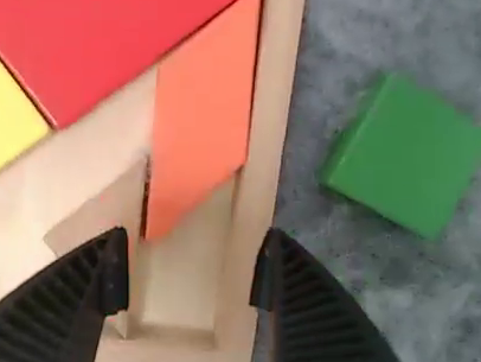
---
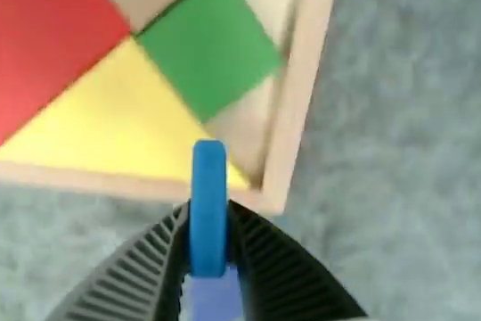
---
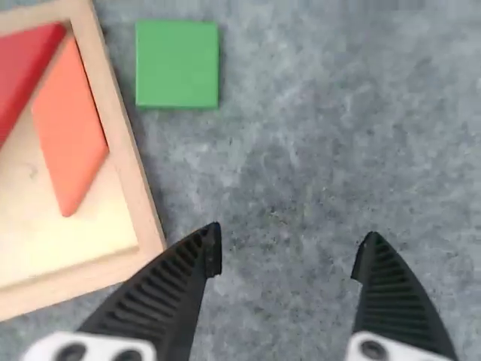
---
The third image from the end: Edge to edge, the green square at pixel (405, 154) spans 3.8 cm.
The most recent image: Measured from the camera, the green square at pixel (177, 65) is 14.7 cm away.
